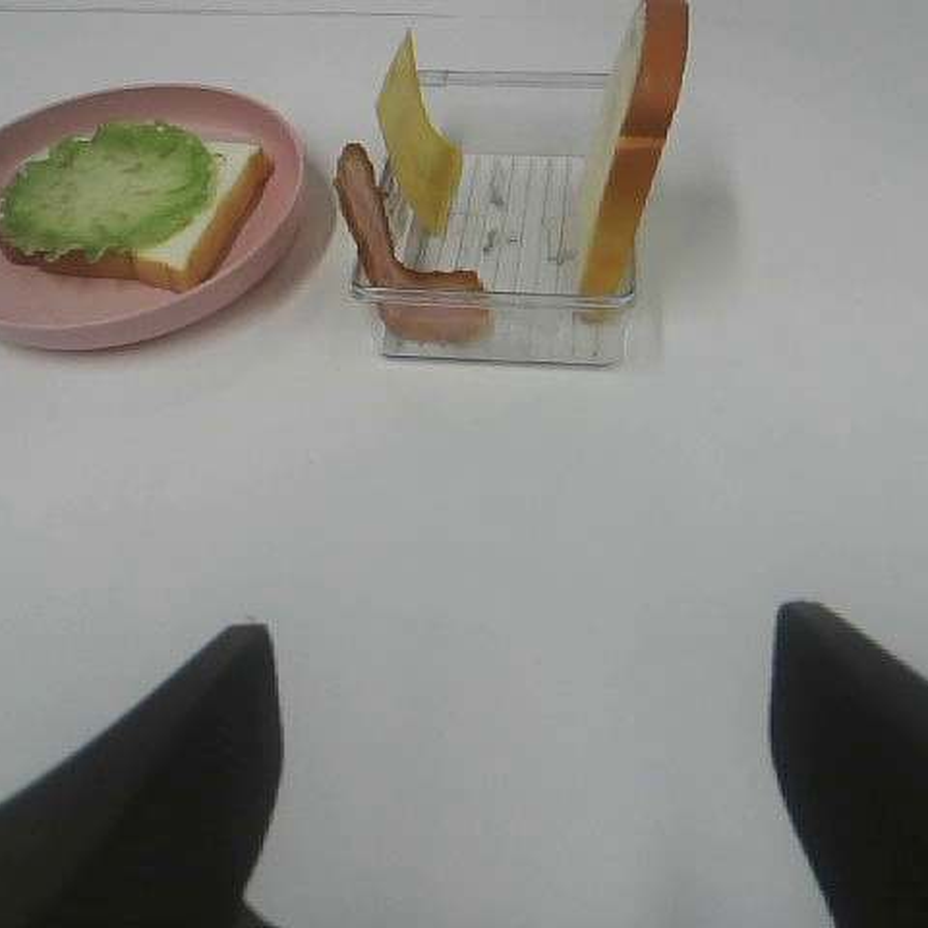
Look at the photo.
Question: Tell me the sideways offset of the bread slice at x=646, y=78 relative to the end effector. [cm]
Answer: Around 6.2 cm right.

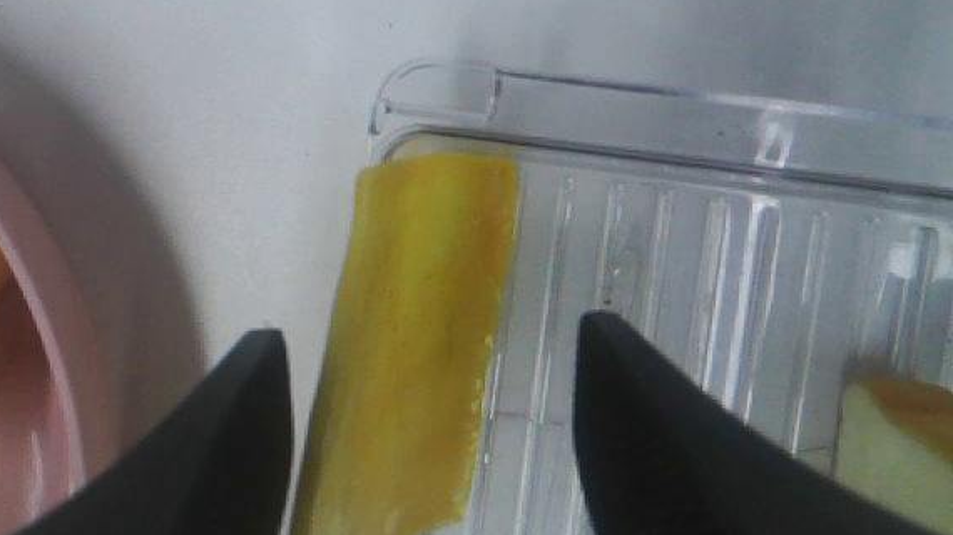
Question: Tell me the sideways offset of the pink plate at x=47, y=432 relative to the end effector. [cm]
Answer: Around 8.2 cm left.

